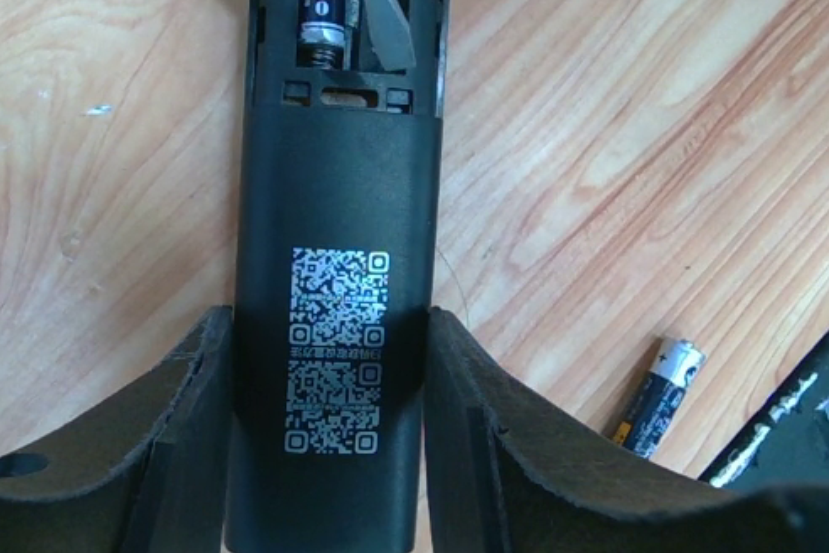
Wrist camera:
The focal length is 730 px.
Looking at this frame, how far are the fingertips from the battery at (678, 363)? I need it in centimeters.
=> approx. 8.2 centimetres
